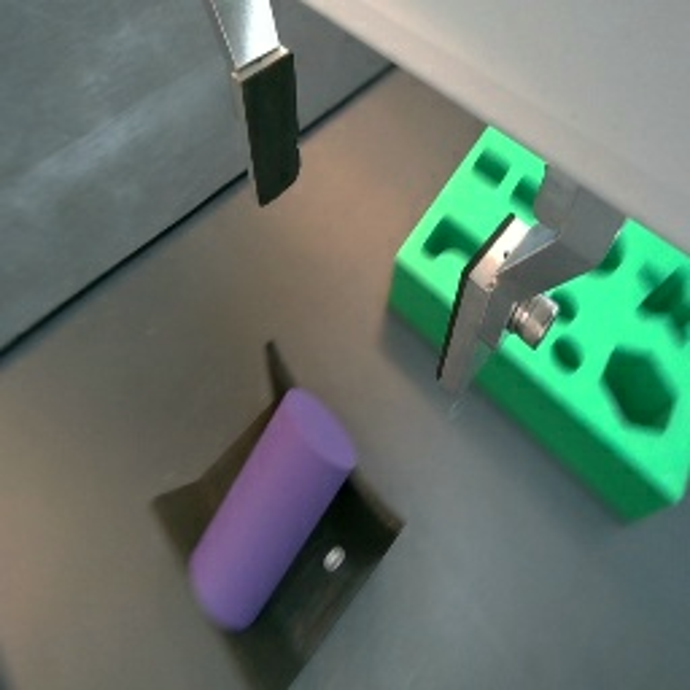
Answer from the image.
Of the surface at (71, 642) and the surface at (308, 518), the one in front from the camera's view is the surface at (308, 518).
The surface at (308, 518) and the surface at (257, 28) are 17.7cm apart.
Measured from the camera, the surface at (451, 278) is 32.8cm away.
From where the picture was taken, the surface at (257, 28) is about 13.3cm away.
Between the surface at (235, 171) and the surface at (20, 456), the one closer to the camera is the surface at (20, 456).
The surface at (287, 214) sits 40.8cm from the camera.
